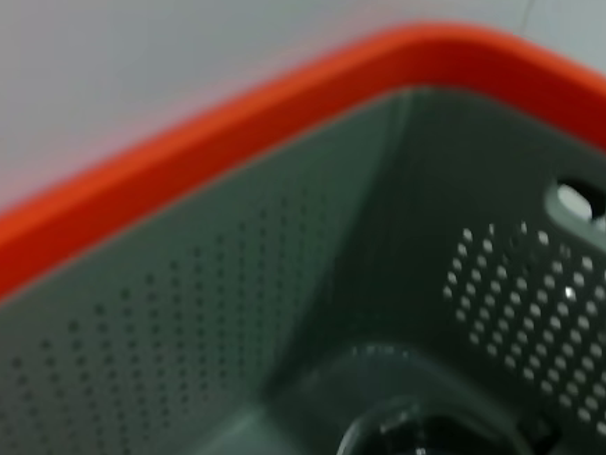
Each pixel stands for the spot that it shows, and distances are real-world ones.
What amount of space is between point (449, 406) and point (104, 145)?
0.162 m

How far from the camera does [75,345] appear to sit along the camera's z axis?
0.279 m

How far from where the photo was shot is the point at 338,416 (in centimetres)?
40.7

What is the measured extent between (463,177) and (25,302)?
180mm

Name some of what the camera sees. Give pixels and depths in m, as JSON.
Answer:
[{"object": "bin", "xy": [239, 320], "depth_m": 0.349}]

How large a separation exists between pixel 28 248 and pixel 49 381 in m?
0.063

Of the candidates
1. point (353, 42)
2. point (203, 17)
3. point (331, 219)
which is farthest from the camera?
point (331, 219)

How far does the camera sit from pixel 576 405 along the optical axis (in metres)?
0.377

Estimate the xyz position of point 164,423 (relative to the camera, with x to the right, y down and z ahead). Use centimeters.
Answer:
(-5.8, 8.3, 35.8)

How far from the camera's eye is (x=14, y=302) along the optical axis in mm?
246

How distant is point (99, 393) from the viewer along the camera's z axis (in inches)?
12.07

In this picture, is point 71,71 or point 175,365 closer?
point 71,71

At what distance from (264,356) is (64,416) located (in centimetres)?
10.7

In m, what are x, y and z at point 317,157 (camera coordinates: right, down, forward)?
(0.005, -0.026, 0.312)

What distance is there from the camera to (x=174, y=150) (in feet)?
0.844

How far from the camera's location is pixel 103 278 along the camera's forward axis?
26.8cm

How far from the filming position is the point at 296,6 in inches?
10.65

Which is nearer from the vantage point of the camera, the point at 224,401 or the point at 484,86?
the point at 484,86
